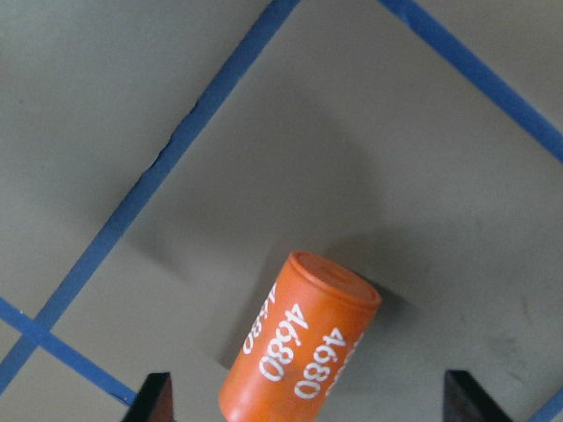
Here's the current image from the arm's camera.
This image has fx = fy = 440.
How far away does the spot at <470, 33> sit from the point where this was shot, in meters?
Approximately 0.201 meters.
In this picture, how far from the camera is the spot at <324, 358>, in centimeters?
Approximately 18.5 centimeters.
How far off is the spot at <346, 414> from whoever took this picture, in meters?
Approximately 0.236 meters.
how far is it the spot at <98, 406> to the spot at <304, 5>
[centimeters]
Approximately 22.8 centimeters.
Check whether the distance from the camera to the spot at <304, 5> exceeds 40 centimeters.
No.
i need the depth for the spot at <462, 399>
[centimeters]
Approximately 13.0 centimeters.
